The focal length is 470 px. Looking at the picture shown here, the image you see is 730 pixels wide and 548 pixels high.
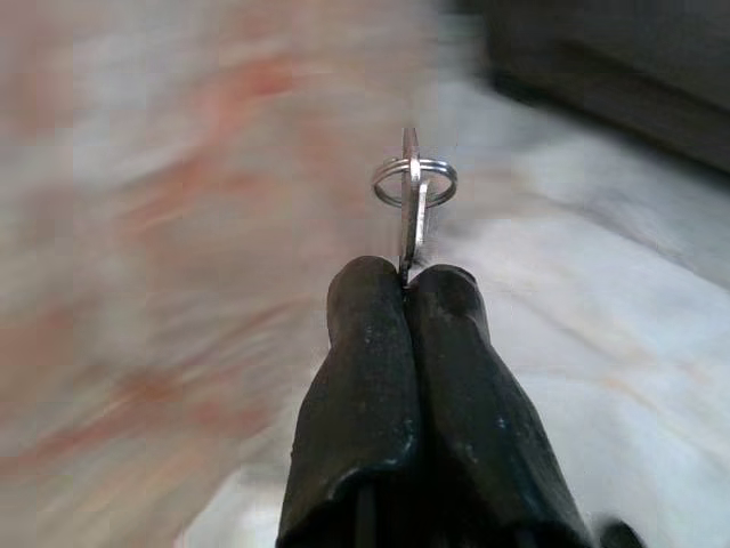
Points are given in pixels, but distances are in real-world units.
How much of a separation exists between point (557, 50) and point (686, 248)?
0.460 metres

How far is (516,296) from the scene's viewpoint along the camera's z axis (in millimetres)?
867

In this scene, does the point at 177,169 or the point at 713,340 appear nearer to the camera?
the point at 177,169

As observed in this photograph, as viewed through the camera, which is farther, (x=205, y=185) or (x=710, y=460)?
(x=710, y=460)

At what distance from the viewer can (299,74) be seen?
0.324m

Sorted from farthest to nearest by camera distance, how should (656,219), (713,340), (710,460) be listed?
(656,219) > (713,340) > (710,460)

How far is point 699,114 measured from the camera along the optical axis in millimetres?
835

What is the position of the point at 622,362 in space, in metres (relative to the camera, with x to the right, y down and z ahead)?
(0.447, 0.156, 0.802)

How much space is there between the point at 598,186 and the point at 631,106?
6.38 inches

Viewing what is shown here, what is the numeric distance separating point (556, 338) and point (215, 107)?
2.401 feet

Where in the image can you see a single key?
(411, 194)

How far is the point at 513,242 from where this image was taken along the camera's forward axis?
3.005ft

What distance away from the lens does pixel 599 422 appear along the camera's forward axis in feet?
2.477

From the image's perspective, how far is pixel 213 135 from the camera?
28.8 cm

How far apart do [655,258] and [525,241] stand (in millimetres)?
246

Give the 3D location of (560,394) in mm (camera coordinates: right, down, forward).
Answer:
(331, 206, 783)

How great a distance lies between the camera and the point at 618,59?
850mm

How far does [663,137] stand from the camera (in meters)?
0.902
